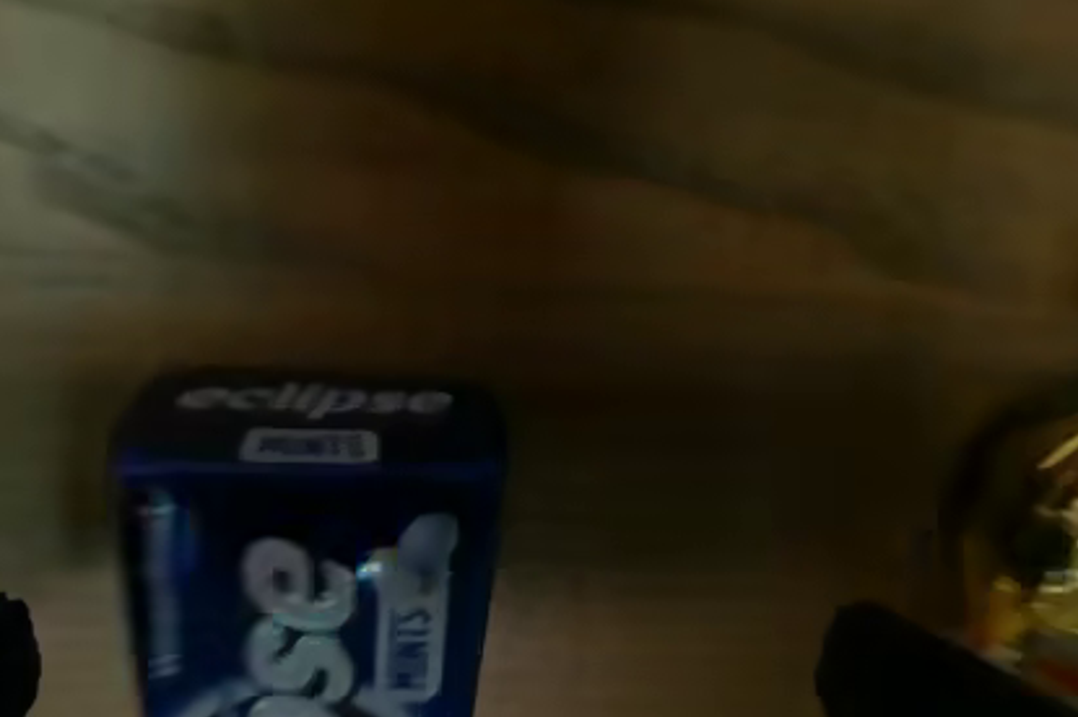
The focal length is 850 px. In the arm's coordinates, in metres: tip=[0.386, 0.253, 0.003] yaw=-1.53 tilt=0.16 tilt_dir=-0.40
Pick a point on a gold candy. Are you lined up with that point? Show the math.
Gold candy: pixel (1076, 518)
Going straight down, the gripper lands at: (436, 601)
Error right in the picture ≈ 0.078 m
Error up in the picture ≈ 0.009 m
Picture right, in the arm's axes = (cos(yaw), sin(yaw)) = (cos(-1.53), sin(-1.53)) = (0.041, -0.999)
Picture up, in the arm's axes = (-sin(yaw), cos(yaw)) = (0.999, 0.041)
Move = error right * picture right + error up * picture up = 0.078 * (0.041, -0.999) + 0.009 * (0.999, 0.041) = (0.012, -0.078) m
Target = tip + move = (0.386, 0.253) + (0.012, -0.078) = (0.398, 0.175) m
Length of the move = sqrt(0.012^2 + (-0.078)^2) = 0.079 m
Lined up (within 0.02 m)? 0.079 >= 0.02, so no
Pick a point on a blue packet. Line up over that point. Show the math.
Blue packet: pixel (313, 622)
Going straight down, the gripper lands at: (436, 601)
Error right in the picture ≈ -0.014 m
Error up in the picture ≈ 0.004 m
Picture right, in the arm's axes = (cos(yaw), sin(yaw)) = (cos(-1.53), sin(-1.53)) = (0.041, -0.999)
Picture up, in the arm's axes = (-sin(yaw), cos(yaw)) = (0.999, 0.041)
Move = error right * picture right + error up * picture up = -0.014 * (0.041, -0.999) + 0.004 * (0.999, 0.041) = (0.003, 0.014) m
Target = tip + move = (0.386, 0.253) + (0.003, 0.014) = (0.389, 0.267) m
Length of the move = sqrt(0.003^2 + 0.014^2) = 0.014 m
Lined up before the move (within 0.02 m)? 0.014 < 0.02, so yes
